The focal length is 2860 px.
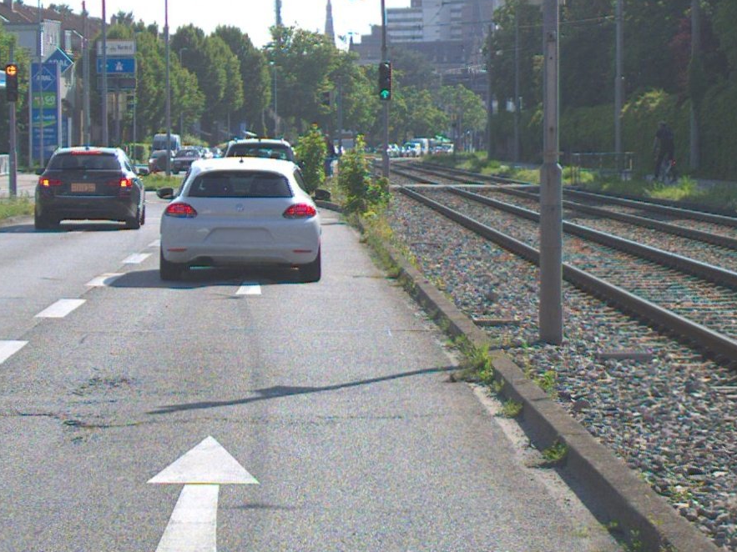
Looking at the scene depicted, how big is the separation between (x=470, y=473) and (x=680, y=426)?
188 centimetres

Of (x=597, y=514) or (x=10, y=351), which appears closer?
(x=597, y=514)

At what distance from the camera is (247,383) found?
17860 millimetres

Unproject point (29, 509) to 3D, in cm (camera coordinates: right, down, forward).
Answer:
(-143, 98, 1205)

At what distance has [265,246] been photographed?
30.6m

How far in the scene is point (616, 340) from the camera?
21488 millimetres

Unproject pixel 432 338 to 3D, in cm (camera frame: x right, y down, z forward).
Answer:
(49, 47, 2185)

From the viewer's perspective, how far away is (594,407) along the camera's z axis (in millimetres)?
16092

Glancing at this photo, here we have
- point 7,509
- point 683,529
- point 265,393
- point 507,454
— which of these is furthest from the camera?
point 265,393

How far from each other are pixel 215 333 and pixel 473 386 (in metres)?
4.96

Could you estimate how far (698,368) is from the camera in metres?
18.7

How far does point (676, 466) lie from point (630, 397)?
11.0ft

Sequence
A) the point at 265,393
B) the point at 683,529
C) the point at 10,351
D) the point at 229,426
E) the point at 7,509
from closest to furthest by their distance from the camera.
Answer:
the point at 683,529 → the point at 7,509 → the point at 229,426 → the point at 265,393 → the point at 10,351

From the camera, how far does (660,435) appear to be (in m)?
14.6

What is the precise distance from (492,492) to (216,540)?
2004 mm

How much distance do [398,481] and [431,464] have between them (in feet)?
2.02

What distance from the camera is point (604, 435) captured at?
553 inches

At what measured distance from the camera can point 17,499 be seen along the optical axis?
486 inches

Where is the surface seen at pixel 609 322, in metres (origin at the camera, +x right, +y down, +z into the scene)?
(1.97, 0.38, 23.46)

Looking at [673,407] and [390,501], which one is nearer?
[390,501]

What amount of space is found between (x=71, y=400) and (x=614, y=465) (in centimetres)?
489

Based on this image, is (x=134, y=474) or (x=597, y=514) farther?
(x=134, y=474)

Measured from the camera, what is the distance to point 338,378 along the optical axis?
18302 mm
